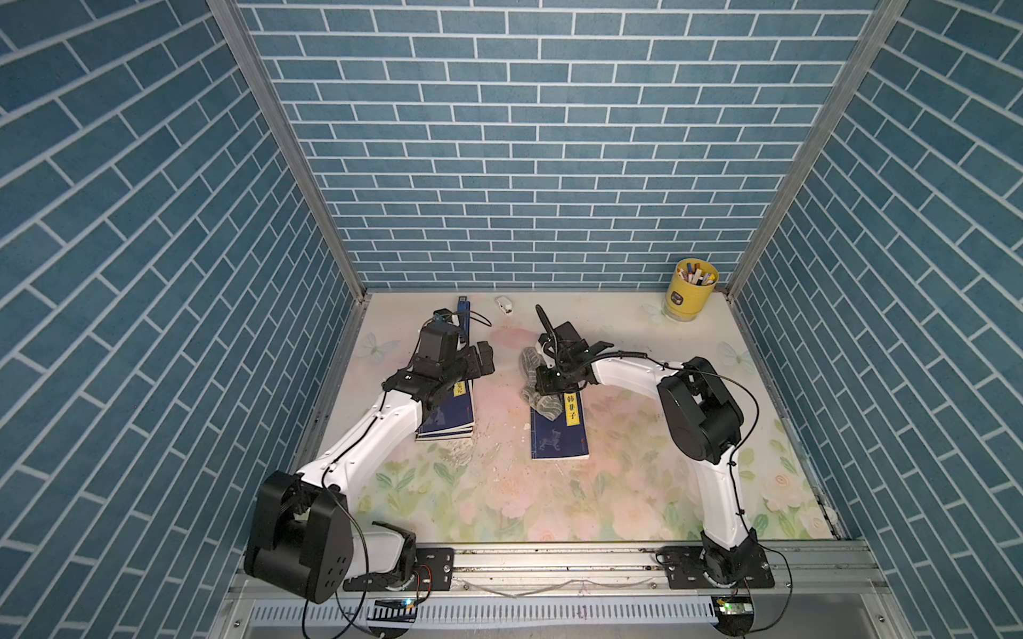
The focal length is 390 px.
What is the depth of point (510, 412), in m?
0.972
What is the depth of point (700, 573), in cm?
74.6
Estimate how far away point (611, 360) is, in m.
0.701
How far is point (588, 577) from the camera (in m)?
0.747
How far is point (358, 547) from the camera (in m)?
0.517
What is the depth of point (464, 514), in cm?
82.0
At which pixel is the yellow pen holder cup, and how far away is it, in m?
(689, 294), 1.087 m
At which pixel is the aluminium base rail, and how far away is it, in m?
(541, 592), 0.730 m
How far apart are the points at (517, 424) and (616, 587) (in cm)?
38.3
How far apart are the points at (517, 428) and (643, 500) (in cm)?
31.9
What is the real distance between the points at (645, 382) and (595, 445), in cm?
35.9
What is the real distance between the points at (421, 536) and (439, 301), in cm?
65.8
